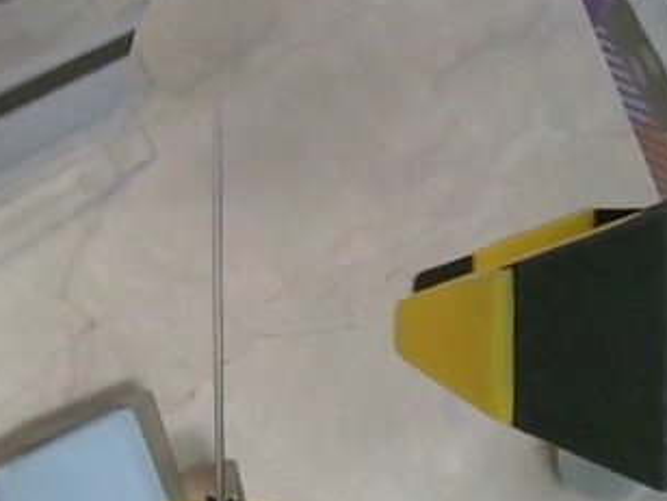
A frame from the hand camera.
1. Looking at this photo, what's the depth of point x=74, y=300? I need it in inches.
About 13.1 inches
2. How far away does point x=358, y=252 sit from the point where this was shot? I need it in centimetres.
About 44.6 centimetres
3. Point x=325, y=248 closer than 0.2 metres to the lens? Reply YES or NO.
NO
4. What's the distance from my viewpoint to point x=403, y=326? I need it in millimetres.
About 215 millimetres
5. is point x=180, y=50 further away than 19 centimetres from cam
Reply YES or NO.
YES
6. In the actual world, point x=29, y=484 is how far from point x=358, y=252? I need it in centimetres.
About 21.0 centimetres
